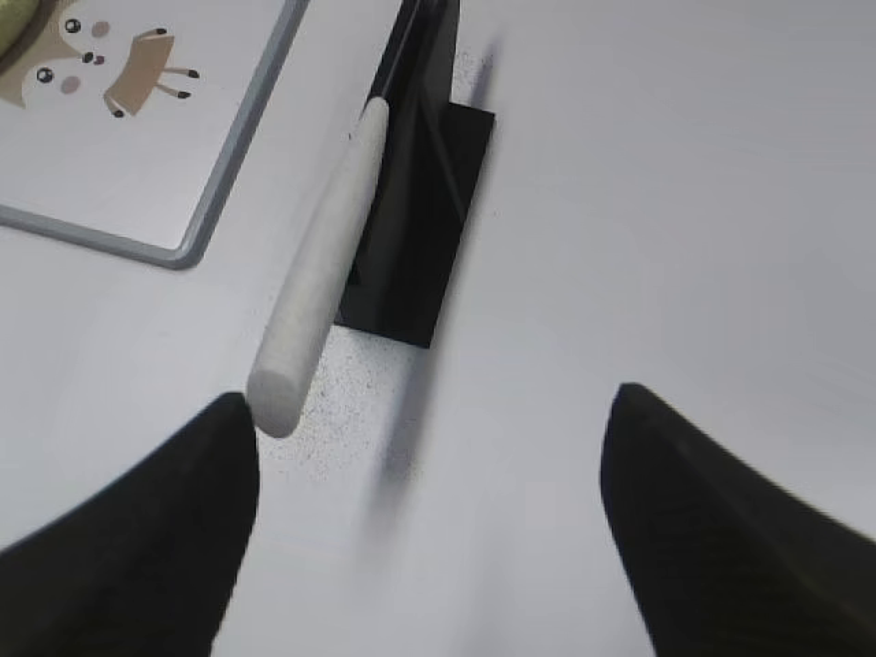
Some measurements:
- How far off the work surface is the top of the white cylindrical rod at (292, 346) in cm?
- 14.9cm
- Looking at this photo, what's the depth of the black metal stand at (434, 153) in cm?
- 32.3cm
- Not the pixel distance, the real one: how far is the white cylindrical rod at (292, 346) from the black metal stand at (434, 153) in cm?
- 14.6cm
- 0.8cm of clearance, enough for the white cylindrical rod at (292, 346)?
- nope
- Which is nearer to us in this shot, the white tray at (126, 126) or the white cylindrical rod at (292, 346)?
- the white cylindrical rod
